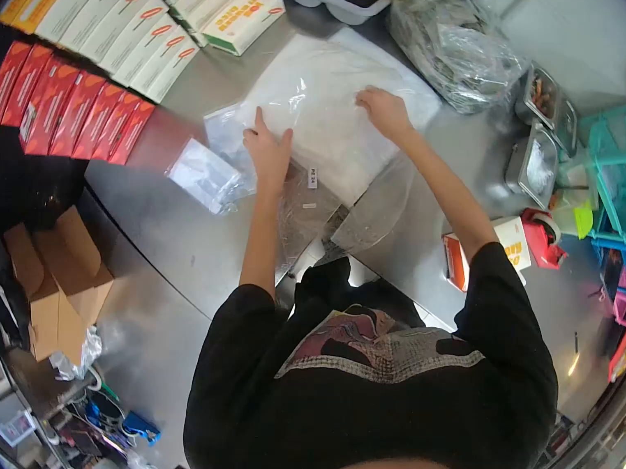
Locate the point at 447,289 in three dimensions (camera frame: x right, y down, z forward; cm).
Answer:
(28.9, 11.7, 48.1)

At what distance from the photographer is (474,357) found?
19.3 cm

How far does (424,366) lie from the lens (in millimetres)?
200

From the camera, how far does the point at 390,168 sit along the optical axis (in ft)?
1.507

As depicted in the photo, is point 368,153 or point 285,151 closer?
point 285,151

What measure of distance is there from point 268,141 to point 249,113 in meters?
0.084

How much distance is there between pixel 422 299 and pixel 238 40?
27.57 inches

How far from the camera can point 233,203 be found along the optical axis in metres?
0.495

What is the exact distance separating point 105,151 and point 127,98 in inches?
5.48

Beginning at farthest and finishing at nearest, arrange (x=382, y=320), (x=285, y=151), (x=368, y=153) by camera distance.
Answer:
(x=368, y=153) > (x=285, y=151) > (x=382, y=320)

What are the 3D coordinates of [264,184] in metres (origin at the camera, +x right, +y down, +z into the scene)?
(-0.079, -0.081, 0.399)

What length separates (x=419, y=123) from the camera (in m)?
0.436

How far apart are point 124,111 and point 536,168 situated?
906mm

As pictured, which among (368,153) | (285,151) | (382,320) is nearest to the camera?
(382,320)

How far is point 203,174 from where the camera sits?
480 mm

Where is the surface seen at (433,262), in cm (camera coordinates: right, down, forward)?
(25.8, 5.9, 50.0)

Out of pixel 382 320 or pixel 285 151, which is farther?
pixel 285 151

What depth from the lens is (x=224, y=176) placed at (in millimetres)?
484

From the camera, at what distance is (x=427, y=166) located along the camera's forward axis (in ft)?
1.111

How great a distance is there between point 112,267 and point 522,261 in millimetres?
1013

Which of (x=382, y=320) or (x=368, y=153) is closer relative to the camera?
(x=382, y=320)

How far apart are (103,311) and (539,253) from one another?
4.095ft

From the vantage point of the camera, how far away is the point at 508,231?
1.309 feet
